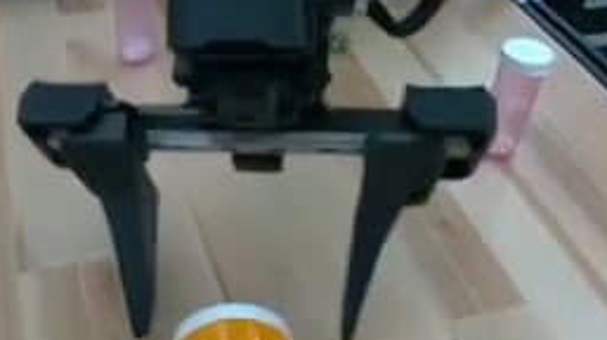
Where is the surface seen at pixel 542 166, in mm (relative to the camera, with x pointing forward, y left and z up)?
(438, -129, 0)

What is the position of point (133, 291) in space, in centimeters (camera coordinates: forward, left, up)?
(28.6, 6.6, -4.7)

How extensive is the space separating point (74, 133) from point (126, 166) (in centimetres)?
2.3

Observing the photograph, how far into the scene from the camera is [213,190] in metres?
0.40

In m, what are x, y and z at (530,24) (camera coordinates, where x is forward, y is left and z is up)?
(0.566, -0.156, 0.099)

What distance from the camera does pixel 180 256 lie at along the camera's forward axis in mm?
356

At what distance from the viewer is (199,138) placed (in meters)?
0.30

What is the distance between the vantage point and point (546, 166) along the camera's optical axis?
43.8 cm

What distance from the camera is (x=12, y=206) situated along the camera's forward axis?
37.0 cm

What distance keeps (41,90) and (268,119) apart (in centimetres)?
8.9

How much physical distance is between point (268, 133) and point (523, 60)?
163 millimetres

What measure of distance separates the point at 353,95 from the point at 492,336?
18.8 centimetres

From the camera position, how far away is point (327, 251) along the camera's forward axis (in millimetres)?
369

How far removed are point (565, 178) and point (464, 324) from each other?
12.9cm

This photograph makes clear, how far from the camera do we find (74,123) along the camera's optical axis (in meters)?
0.28

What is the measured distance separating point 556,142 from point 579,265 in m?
0.10

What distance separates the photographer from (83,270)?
0.34 m

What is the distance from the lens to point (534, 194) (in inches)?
16.41
